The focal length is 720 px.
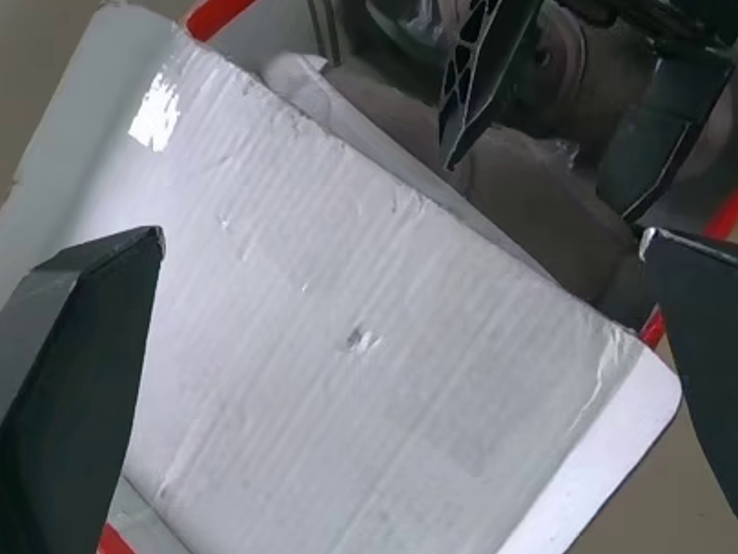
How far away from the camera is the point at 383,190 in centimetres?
21.9

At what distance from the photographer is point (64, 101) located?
26.1 cm

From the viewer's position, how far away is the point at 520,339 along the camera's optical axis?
20.0cm

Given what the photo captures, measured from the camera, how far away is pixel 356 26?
0.327 meters

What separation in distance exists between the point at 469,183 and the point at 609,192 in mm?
49

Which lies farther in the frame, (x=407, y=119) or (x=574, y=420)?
(x=407, y=119)

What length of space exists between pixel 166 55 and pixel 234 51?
47 millimetres

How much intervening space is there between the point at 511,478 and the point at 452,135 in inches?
4.15

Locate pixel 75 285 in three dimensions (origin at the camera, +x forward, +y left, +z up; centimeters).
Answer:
(7.6, 3.2, -0.1)

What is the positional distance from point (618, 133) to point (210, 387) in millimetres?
163

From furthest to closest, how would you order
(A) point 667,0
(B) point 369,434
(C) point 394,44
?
(C) point 394,44
(B) point 369,434
(A) point 667,0

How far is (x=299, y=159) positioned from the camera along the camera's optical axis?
230 millimetres

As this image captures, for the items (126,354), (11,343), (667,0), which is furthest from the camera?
(667,0)

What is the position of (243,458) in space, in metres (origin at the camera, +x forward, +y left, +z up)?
(0.237, 0.041, -0.059)

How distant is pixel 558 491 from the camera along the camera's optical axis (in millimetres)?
190

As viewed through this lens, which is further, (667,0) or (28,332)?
(667,0)

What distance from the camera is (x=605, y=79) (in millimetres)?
258

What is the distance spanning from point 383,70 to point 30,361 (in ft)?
0.938

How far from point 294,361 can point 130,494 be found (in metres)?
0.089

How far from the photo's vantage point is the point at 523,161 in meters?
0.246

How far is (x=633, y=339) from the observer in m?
0.186

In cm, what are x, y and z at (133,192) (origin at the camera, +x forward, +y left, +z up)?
(25.9, 8.6, 3.1)

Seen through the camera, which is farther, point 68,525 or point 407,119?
point 407,119
